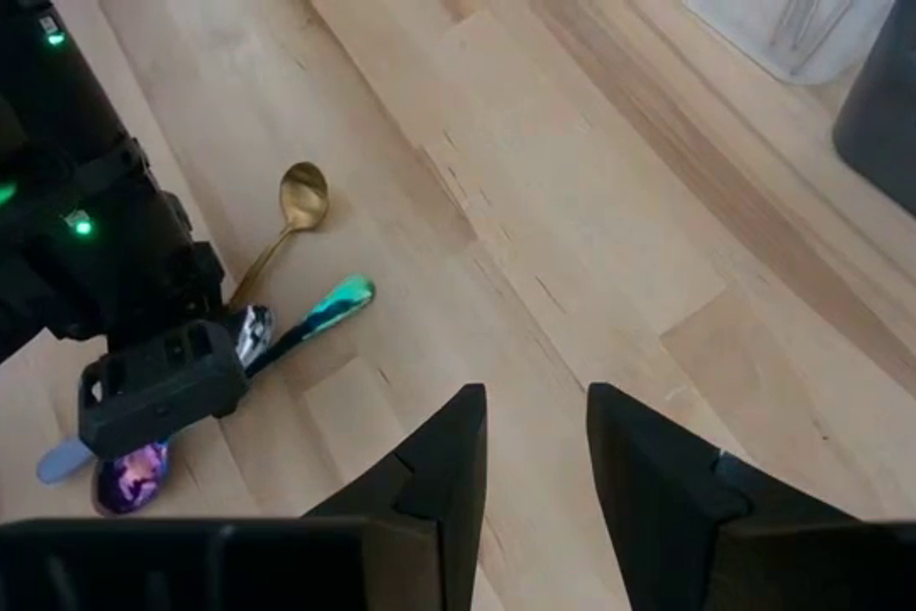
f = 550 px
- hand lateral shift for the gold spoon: 0.12 meters to the left
